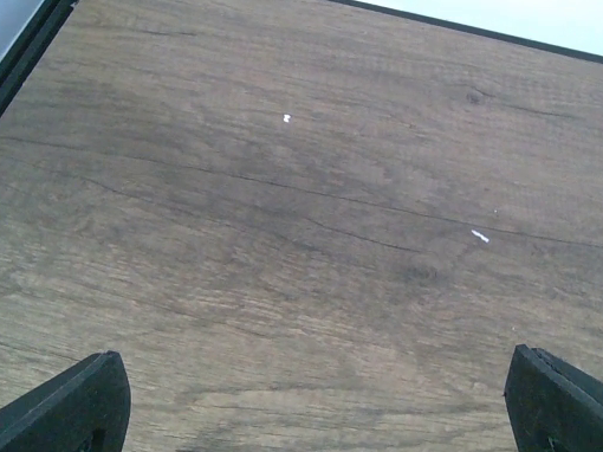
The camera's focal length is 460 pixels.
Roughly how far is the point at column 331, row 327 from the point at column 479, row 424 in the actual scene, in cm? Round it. 11 cm
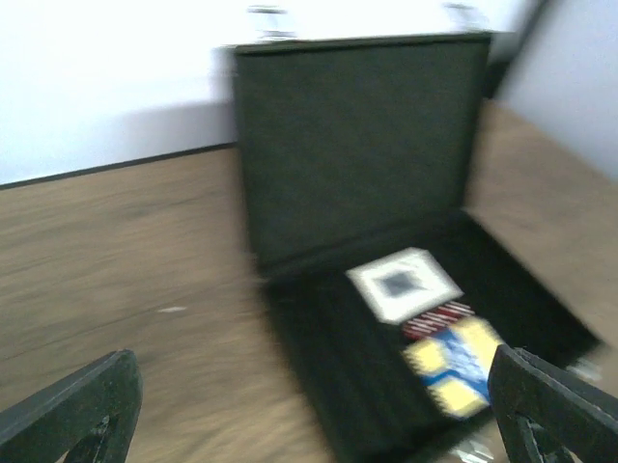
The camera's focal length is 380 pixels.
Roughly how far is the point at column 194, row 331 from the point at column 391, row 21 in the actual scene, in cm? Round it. 53 cm
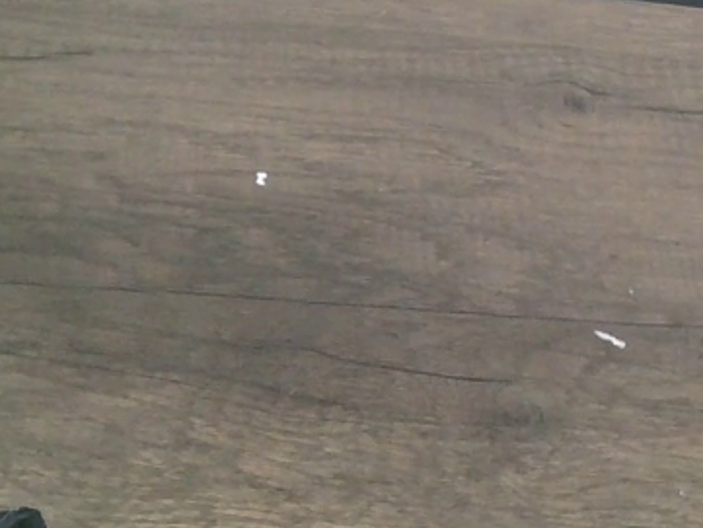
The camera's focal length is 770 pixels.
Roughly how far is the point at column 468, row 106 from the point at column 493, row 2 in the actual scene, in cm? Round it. 9 cm
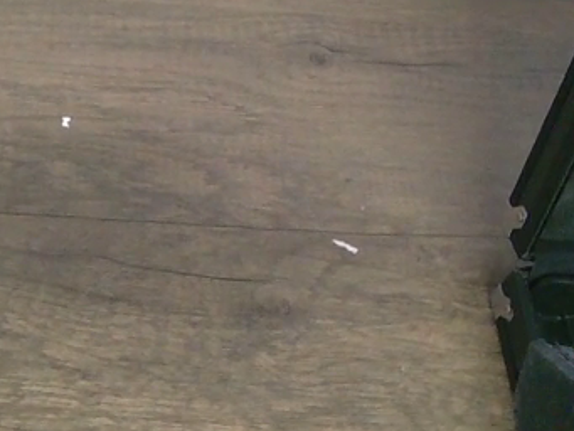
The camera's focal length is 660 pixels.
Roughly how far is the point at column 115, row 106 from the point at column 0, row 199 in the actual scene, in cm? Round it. 9 cm
